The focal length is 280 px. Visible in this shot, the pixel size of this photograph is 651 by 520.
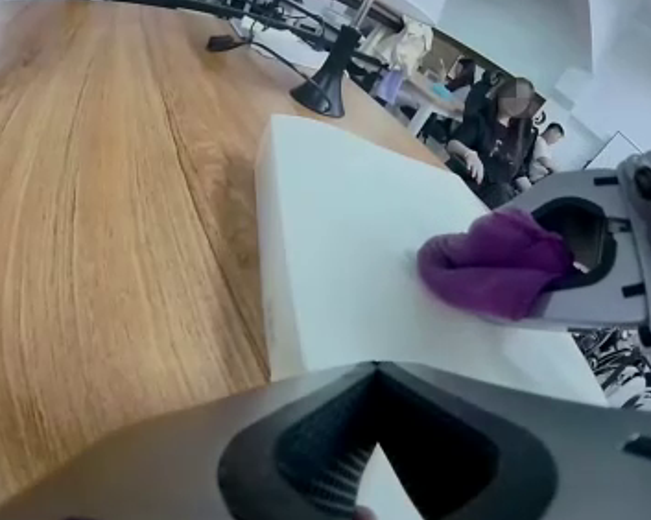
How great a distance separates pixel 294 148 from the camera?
0.194 meters

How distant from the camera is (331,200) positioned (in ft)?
0.571

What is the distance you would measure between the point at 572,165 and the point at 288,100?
160.44 inches

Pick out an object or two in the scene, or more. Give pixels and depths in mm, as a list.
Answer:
- board [336,244]: 153 mm

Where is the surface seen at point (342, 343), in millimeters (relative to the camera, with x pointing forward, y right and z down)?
(118, 7, 36)

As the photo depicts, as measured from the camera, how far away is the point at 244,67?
0.406 metres

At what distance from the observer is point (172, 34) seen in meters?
0.394

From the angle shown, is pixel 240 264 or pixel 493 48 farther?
pixel 493 48

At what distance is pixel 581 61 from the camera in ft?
6.745

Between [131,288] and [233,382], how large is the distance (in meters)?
0.078

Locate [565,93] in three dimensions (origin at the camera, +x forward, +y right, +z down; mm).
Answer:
(2357, 3027, -2102)

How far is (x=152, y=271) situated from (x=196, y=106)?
223 millimetres

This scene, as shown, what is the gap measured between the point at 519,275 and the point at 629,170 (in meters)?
0.092

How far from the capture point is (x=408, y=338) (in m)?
0.140

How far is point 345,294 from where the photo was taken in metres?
0.135

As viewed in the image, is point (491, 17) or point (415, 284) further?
point (491, 17)

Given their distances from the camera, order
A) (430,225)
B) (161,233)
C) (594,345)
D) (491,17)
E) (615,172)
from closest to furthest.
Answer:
(615,172), (161,233), (430,225), (594,345), (491,17)

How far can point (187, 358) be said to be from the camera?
144 mm
